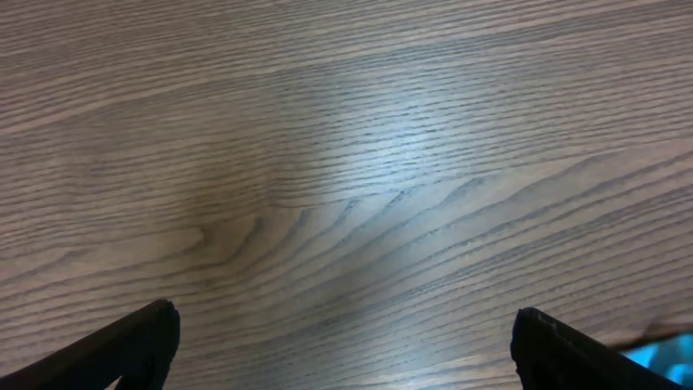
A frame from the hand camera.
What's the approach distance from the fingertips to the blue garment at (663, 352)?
0.098 meters
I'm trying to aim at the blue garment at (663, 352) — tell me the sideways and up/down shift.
0.217 meters to the right; 0.130 meters down
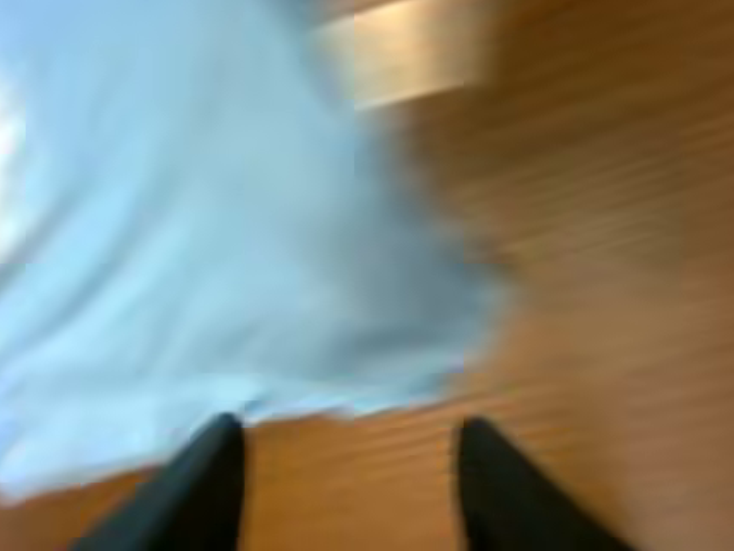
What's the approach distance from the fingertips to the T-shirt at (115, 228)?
0.123 meters
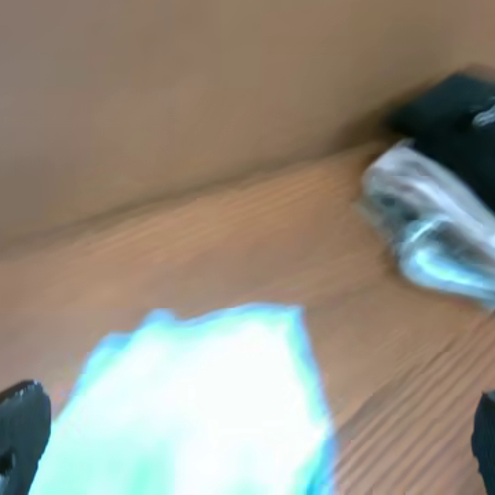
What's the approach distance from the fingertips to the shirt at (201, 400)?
0.187 meters
